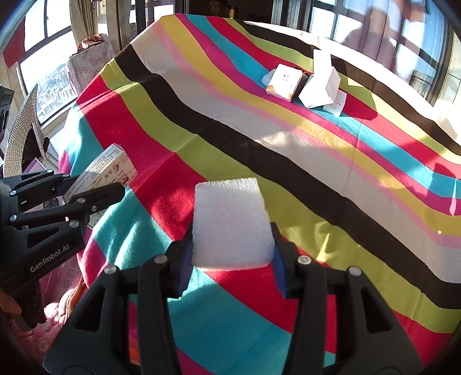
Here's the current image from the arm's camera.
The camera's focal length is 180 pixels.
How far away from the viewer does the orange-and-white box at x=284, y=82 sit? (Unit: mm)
295 millimetres
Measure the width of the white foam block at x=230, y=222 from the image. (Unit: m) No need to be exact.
0.05 metres
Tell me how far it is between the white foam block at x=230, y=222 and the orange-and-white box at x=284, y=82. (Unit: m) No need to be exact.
0.30 metres
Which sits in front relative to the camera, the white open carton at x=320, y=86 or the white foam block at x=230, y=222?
the white foam block
